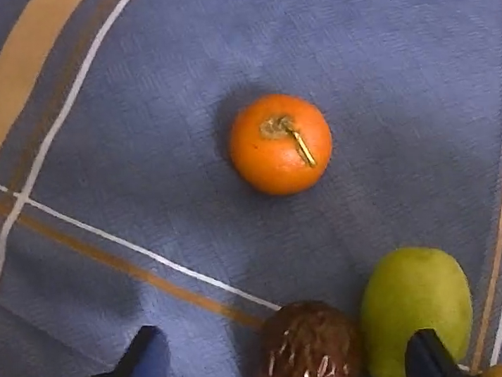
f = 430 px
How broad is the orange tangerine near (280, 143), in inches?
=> 1.4 in.
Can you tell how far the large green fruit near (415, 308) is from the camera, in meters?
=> 0.127 m.
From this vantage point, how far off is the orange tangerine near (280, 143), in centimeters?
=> 14.0 cm.
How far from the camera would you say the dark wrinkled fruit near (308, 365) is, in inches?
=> 4.8 in.
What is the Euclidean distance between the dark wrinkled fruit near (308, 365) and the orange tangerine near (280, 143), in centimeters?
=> 7.0 cm.
